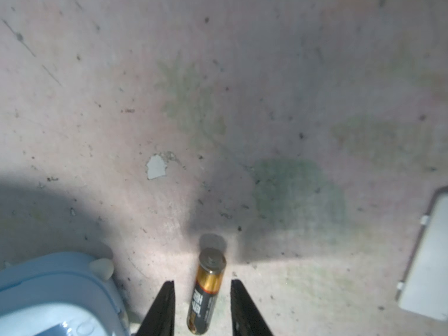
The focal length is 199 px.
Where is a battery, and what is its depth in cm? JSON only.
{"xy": [206, 298], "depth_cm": 10.0}
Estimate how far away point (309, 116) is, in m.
0.07
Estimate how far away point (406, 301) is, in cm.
9.6
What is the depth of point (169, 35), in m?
0.07
